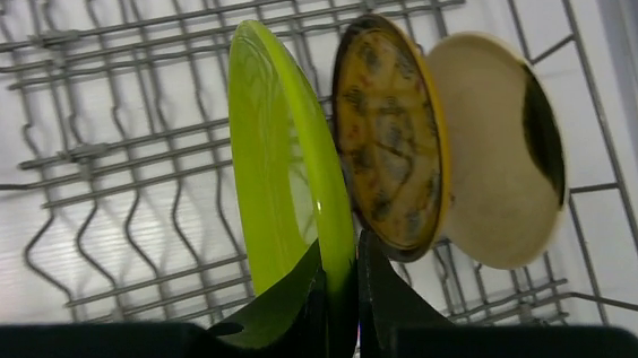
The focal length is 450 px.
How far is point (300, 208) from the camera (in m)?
0.198
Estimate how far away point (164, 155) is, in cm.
31.9
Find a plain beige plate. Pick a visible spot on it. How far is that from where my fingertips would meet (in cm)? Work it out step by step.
Where the fingertips would meet: at (348, 243), depth: about 14.9 cm
Plain beige plate: at (509, 189), depth: about 27.2 cm
Forward = object depth - fingertip depth = 27.2 - 14.9 = 12.3 cm
Right of the fingertips: about 9.4 cm
Down from the fingertips: about -1.7 cm
Total distance = sqrt(forward^2 + right^2 + down^2) = sqrt(12.3^2 + 9.4^2 + (-1.7)^2) = 15.6 cm
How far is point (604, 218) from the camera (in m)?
0.373
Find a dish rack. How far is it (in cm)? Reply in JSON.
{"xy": [124, 5], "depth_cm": 32.5}
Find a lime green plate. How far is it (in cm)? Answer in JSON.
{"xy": [292, 199], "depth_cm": 20.3}
